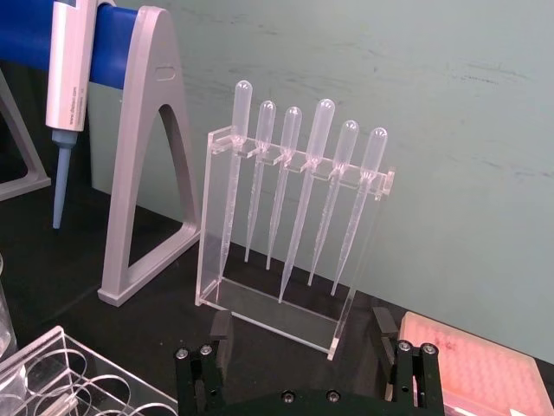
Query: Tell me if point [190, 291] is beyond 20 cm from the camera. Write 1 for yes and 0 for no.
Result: 1
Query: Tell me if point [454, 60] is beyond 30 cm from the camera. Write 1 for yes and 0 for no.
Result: 1
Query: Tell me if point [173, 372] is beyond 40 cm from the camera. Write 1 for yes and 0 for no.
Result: 0
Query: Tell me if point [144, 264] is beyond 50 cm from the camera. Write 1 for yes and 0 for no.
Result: 0
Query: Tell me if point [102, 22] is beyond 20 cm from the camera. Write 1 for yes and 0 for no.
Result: 1
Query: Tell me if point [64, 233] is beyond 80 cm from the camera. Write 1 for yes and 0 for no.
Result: 0
